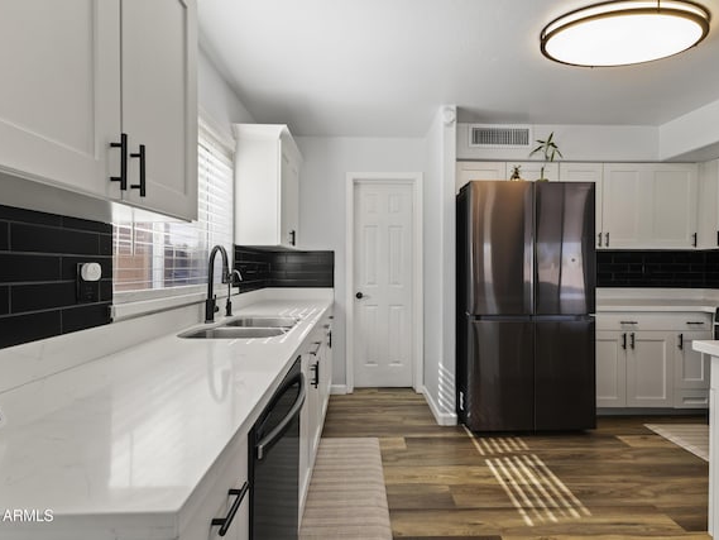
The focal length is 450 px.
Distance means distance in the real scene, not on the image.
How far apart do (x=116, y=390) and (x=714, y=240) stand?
451cm

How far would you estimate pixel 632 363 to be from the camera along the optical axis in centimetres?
364

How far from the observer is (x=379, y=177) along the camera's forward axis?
14.2ft

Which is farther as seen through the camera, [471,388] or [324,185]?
[324,185]

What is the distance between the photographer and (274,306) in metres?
3.50

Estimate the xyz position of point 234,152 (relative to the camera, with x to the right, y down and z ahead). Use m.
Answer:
(-0.88, -0.83, 3.17)

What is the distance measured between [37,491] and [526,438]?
319 centimetres

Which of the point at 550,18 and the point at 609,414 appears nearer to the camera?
the point at 550,18

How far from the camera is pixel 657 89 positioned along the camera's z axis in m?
3.05

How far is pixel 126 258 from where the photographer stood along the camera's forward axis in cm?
178

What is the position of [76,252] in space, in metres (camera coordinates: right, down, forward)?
(-0.90, -0.06, 1.44)

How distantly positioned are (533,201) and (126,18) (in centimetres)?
276

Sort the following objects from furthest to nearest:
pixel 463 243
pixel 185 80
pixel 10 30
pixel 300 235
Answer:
pixel 300 235 → pixel 463 243 → pixel 185 80 → pixel 10 30

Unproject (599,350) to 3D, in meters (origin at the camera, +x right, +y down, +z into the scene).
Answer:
(1.97, 0.66, 3.64)

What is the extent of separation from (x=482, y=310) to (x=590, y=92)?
5.61ft

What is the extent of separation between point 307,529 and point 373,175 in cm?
310

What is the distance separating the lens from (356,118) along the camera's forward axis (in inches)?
147

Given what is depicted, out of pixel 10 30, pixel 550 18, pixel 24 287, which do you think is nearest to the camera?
pixel 10 30

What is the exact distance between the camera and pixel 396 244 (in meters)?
4.50

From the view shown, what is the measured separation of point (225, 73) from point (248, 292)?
1.56 metres

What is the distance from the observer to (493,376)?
3.21 meters

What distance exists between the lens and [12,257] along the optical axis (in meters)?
1.17
